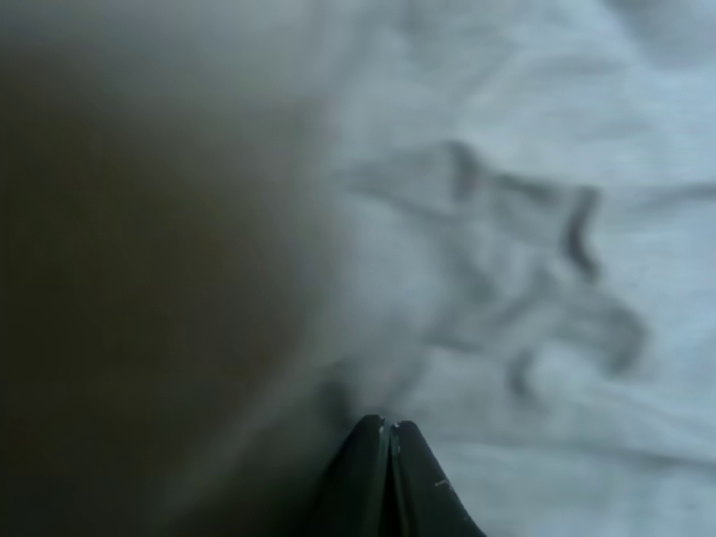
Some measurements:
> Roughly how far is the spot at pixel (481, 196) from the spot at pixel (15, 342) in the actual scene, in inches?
Close to 5.0 inches.
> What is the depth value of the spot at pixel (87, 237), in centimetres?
Estimated at 12.4 centimetres.
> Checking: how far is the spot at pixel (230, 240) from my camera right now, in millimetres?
Looks like 132 millimetres.
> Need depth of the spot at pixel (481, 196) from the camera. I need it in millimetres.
Depth: 152 millimetres.
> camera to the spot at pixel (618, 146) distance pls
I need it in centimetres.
It's 17.1 centimetres away.
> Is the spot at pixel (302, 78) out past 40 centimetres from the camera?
No
